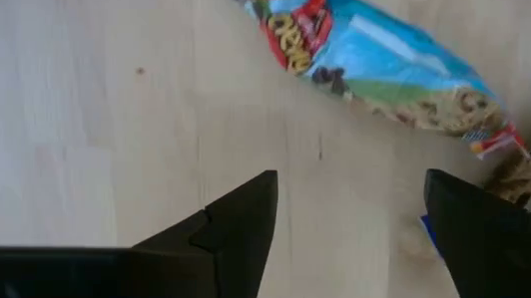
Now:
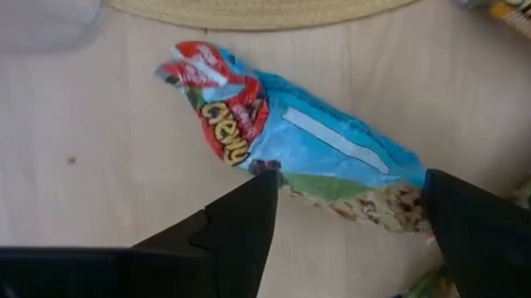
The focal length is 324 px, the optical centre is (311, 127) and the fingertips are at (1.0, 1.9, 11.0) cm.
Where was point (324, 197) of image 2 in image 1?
[385, 101]
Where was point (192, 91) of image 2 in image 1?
[259, 2]
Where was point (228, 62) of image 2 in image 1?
out of view
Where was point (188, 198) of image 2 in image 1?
[247, 112]
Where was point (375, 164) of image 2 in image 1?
[438, 69]
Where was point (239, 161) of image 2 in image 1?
[302, 71]
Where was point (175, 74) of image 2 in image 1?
out of view
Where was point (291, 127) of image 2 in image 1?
[356, 34]
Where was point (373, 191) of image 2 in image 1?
[435, 93]
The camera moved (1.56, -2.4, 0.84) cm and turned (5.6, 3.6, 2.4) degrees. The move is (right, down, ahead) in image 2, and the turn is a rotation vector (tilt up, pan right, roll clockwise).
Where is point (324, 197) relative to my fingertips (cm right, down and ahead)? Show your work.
In image 1: (385, 101)
Lens distortion: small
Corrected for the turn = (385, 101) rotated by (-5.6, -3.6, -2.4) degrees = (363, 130)
Parallax in y = 130 - 197 = -67 px
Pixels from centre = 130 - 127 = 3 px
Depth = (focal length · move down - pixels from centre · move ahead) / parallax = (324 · (-2.4) - 3 · 0.84) / (-67) = (-777.6 - 2.52) / (-67) = -780.12 / (-67) = 11.6 cm
Right of the camera = (x - centre x) · depth / focal length = (324 - 311) · 11.6 / 324 = 0.5 cm
Down from the camera = (y - centre y) · depth / focal length = (197 - 127) · 11.6 / 324 = 2.5 cm
Offset = (right, down, depth) - fingertips = (0.5, 2.5, 11.6) - (1.0, 1.9, 11.0) = (-0.5, 0.6, 0.6) cm
Would closing now pinch that exact spot? yes
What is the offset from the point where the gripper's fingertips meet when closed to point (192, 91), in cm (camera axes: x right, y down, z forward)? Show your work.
In image 1: (259, 2)
Lens distortion: small
Corrected for the turn = (259, 2) rotated by (-5.6, -3.6, -2.4) degrees = (235, 38)
Parallax in y = 38 - 91 = -53 px
Pixels from centre = 38 - 127 = -89 px
Depth = (focal length · move down - pixels from centre · move ahead) / parallax = (324 · (-2.4) - (-89) · 0.84) / (-53) = (-777.6 - (-74.76)) / (-53) = -702.84 / (-53) = 13.3 cm
Right of the camera = (x - centre x) · depth / focal length = (192 - 311) · 13.3 / 324 = -4.9 cm
Down from the camera = (y - centre y) · depth / focal length = (91 - 127) · 13.3 / 324 = -1.5 cm
Offset = (right, down, depth) - fingertips = (-4.9, -1.5, 13.3) - (1.0, 1.9, 11.0) = (-5.9, -3.4, 2.3) cm
Would closing now pinch that exact spot? no
